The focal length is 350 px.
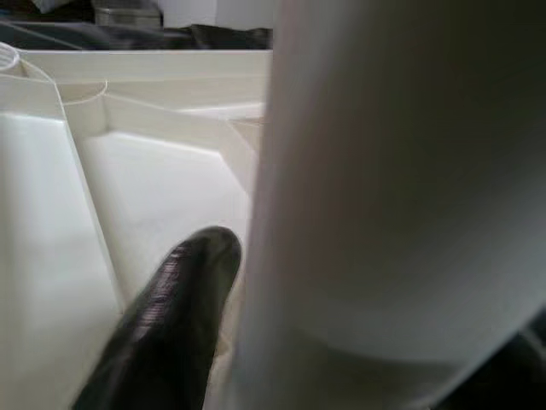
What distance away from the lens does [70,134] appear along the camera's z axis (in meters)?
0.21

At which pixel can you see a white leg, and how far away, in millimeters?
(401, 196), 56 millimeters

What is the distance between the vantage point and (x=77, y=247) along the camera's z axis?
15.2cm

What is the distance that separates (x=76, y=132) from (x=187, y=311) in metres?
0.21

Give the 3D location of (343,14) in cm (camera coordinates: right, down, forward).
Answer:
(1.3, -3.4, 6.3)

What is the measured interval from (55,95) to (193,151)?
9.9 centimetres

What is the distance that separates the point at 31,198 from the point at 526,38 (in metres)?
0.19

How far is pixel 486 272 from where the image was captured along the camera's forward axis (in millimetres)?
61

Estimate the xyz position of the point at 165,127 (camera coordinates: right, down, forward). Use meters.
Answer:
(-0.079, -0.053, 0.256)

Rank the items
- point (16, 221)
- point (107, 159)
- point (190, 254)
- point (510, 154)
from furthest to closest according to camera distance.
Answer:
1. point (107, 159)
2. point (16, 221)
3. point (190, 254)
4. point (510, 154)

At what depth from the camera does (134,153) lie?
0.760ft

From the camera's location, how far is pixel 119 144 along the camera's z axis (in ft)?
0.76

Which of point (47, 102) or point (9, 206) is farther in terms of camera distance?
point (47, 102)

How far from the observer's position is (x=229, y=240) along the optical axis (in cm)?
8.8

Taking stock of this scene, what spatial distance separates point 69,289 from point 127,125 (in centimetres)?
14.6

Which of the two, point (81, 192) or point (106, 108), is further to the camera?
point (106, 108)

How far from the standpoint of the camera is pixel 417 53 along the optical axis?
0.167 feet

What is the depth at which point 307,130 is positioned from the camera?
0.07 metres
